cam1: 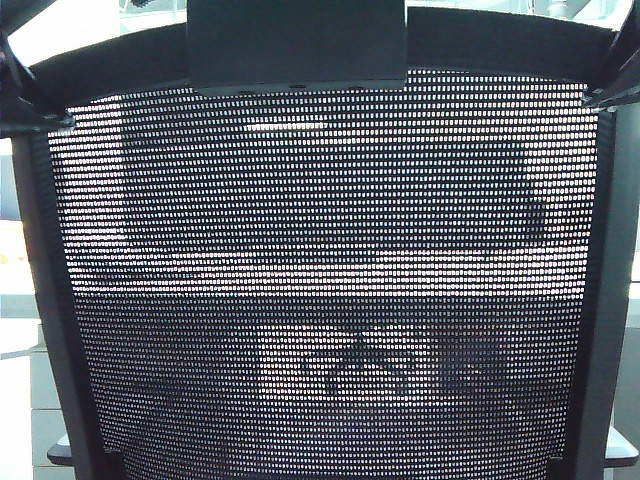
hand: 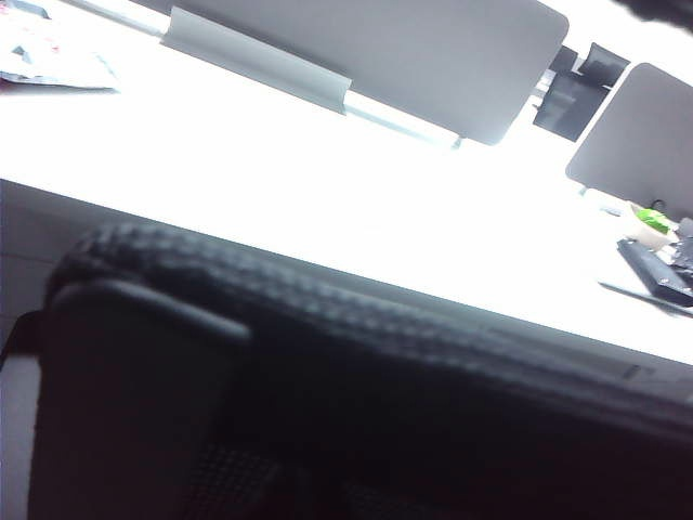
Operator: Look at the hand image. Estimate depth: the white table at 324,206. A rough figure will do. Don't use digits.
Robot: sixty-six centimetres
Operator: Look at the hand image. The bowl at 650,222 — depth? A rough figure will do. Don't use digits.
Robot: one hundred seventeen centimetres
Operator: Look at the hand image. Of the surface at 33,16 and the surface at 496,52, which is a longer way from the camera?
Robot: the surface at 496,52
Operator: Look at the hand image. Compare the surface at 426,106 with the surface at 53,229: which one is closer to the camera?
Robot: the surface at 53,229
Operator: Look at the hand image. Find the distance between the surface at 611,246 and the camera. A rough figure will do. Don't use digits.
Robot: one hundred six centimetres
